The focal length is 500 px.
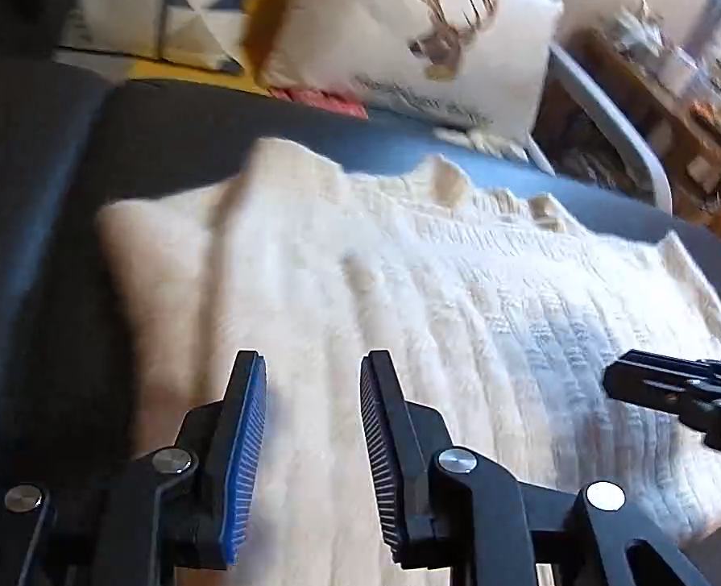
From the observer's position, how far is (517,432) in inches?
7.14

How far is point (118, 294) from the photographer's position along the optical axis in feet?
0.630

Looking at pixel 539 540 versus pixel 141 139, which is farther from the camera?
pixel 141 139

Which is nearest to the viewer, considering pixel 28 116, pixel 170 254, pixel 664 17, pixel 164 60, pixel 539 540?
pixel 539 540

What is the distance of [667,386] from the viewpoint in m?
0.180

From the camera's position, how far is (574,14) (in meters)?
1.132

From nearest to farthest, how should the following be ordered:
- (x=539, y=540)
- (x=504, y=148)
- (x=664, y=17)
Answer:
(x=539, y=540) < (x=504, y=148) < (x=664, y=17)

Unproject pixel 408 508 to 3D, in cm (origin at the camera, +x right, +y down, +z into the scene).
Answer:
(0.9, 3.5, 7.6)

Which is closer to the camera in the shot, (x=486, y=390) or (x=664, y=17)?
(x=486, y=390)

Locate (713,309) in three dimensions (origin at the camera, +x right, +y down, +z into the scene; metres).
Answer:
(0.297, 0.022, 0.339)

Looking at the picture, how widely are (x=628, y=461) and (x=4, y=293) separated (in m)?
0.284

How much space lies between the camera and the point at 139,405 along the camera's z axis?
0.468ft

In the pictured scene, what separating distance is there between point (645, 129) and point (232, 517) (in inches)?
70.92

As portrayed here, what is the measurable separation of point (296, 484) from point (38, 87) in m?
0.287

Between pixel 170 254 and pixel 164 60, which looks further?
pixel 164 60

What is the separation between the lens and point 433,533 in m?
0.072

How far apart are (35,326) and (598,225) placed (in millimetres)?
428

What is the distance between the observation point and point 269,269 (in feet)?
0.604

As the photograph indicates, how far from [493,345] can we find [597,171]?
4.158 feet

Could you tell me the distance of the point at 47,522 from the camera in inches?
2.34

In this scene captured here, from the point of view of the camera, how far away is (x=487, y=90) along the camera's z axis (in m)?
0.771

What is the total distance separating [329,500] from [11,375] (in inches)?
4.90

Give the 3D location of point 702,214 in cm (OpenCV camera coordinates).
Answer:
(92.2, -17.9, 108.6)
